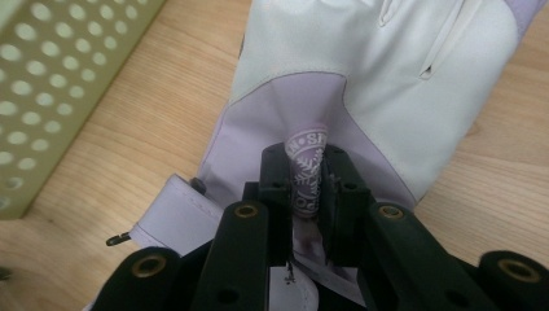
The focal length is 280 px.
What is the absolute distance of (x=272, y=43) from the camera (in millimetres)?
97

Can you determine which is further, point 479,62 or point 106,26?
point 106,26

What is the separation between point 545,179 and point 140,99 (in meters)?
0.272

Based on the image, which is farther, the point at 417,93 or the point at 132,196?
the point at 132,196

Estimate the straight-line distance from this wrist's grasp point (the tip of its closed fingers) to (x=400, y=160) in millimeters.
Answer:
43

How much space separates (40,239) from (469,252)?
280 mm

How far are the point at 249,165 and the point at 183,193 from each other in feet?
0.110

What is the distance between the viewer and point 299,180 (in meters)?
0.094

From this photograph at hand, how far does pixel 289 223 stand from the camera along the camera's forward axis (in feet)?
0.253

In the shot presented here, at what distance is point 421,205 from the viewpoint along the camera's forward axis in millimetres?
164

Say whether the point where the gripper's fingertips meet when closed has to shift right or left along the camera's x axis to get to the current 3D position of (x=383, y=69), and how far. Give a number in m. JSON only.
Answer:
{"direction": "right", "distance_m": 0.032}

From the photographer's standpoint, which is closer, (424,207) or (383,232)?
(383,232)

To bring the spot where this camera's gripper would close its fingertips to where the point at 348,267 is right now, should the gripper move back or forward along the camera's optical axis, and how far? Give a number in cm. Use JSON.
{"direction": "back", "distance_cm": 3.3}

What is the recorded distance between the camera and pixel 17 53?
16.4 centimetres

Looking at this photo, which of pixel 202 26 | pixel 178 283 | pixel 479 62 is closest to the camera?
pixel 178 283

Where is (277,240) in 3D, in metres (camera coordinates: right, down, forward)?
(0.001, 0.024, 0.078)

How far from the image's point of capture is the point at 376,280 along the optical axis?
66 millimetres

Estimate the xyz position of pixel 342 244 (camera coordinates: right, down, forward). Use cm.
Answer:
(1.9, 2.5, 7.7)

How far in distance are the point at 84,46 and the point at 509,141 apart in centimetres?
28.3

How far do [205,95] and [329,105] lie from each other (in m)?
0.137

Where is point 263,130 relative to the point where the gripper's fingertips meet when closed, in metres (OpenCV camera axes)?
(-0.013, -0.017, 0.001)

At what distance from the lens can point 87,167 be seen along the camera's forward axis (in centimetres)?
21.2

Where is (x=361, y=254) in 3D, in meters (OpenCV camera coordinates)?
(0.024, 0.027, 0.076)

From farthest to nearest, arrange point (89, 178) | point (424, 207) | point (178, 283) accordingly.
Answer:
point (89, 178) > point (424, 207) > point (178, 283)

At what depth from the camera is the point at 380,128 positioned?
0.360ft

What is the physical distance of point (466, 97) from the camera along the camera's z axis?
0.103 meters

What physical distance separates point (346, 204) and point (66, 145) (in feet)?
0.749
